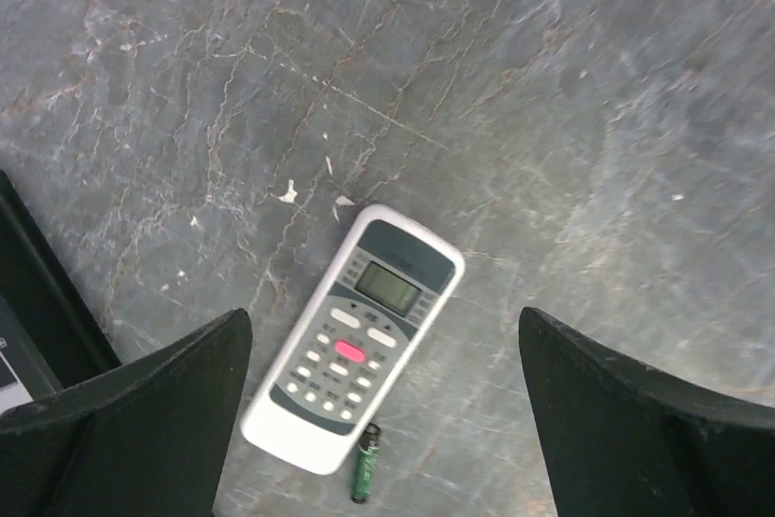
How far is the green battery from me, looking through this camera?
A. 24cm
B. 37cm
A.
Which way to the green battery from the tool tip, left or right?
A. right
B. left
B.
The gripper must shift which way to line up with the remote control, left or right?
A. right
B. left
B.
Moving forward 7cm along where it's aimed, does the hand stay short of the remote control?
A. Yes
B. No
B.
